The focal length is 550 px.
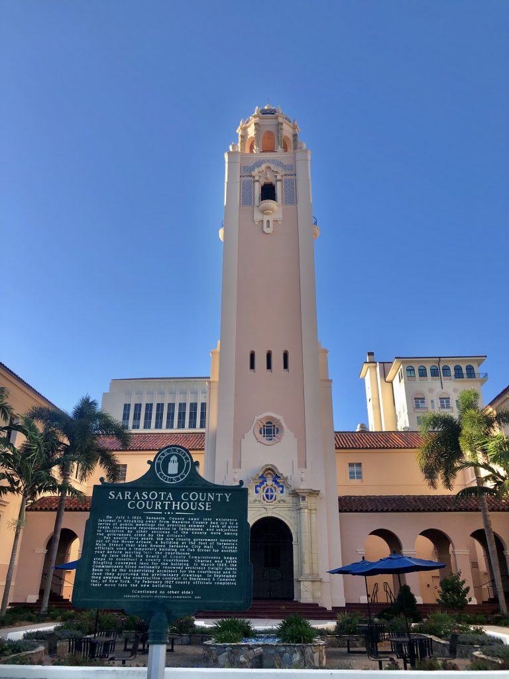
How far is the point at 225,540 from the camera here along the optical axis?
769 centimetres

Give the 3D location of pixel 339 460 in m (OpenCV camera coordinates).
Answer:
(5.78, 8.27, 37.47)

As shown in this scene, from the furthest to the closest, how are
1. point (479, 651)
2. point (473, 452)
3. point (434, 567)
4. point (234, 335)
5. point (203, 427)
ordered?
point (203, 427)
point (234, 335)
point (473, 452)
point (434, 567)
point (479, 651)

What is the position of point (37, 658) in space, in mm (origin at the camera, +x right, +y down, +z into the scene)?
(-4877, 7155, 12312)

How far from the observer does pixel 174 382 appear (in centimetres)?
6931

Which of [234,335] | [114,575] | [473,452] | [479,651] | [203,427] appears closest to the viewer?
[114,575]

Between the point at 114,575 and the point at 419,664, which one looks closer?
the point at 114,575

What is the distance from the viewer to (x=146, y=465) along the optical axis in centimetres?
3788

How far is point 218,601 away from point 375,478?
31.4m

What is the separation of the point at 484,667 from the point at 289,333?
21957 millimetres

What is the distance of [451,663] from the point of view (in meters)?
10.2

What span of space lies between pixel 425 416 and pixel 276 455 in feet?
25.9

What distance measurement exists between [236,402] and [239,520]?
2095 centimetres

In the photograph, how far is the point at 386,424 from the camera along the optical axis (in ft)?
212

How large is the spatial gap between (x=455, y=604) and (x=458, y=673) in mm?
18329

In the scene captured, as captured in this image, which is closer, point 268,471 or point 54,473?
point 268,471

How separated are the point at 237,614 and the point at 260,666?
34.4ft

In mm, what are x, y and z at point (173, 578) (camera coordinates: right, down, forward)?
(-1092, 3241, 7434)

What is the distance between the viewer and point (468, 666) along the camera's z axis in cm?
990

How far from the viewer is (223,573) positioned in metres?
7.46

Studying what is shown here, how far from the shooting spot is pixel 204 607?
7316 mm

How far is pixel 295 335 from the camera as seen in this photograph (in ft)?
99.1

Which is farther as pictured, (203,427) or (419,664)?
(203,427)
